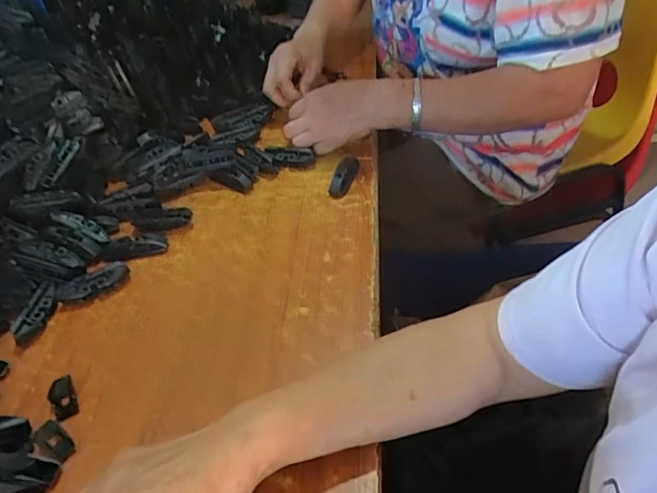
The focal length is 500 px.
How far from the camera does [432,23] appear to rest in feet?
2.56

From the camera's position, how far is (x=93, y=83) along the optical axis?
2.302 ft

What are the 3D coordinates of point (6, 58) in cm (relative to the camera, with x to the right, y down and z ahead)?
(-44.0, -25.6, 68.5)

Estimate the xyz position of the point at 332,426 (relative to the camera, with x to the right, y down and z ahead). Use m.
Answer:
(0.003, 0.124, 0.342)

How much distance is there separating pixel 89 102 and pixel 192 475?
0.56 m

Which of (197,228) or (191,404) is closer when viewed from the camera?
(191,404)

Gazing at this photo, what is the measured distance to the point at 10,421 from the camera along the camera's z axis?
40.8 cm

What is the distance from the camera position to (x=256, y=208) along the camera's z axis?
1.982ft

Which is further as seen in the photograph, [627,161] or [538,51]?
[627,161]

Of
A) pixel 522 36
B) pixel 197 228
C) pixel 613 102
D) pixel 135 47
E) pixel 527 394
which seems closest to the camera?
pixel 527 394

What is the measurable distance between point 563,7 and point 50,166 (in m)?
0.66

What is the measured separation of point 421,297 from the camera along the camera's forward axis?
1.03m

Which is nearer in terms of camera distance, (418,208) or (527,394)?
(527,394)

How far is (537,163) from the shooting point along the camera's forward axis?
2.650 ft

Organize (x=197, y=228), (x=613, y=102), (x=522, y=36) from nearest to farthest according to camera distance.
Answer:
(x=197, y=228), (x=522, y=36), (x=613, y=102)

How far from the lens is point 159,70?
0.76 m

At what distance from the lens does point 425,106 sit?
0.65 metres

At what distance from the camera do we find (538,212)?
39.45 inches

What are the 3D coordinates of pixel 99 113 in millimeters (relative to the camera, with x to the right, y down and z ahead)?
(-310, -181, 678)

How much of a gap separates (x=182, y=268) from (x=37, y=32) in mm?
508

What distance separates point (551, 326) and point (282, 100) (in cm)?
55.0

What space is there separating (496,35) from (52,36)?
0.65 m

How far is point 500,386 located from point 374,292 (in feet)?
0.49
